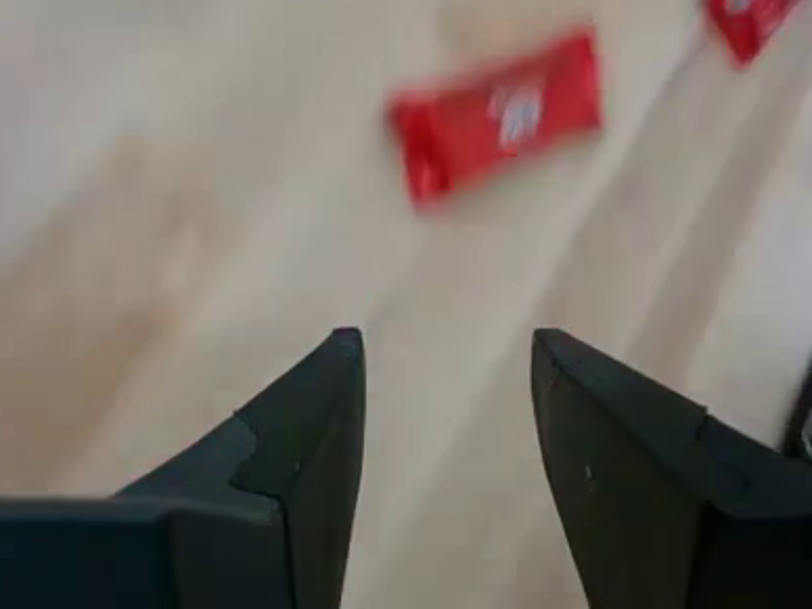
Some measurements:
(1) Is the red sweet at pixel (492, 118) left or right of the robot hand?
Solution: Right.
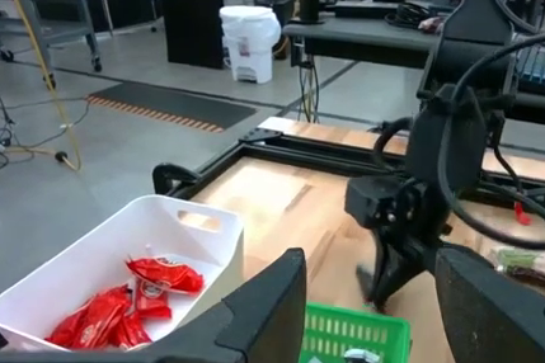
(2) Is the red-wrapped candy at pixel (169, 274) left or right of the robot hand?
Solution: Left.
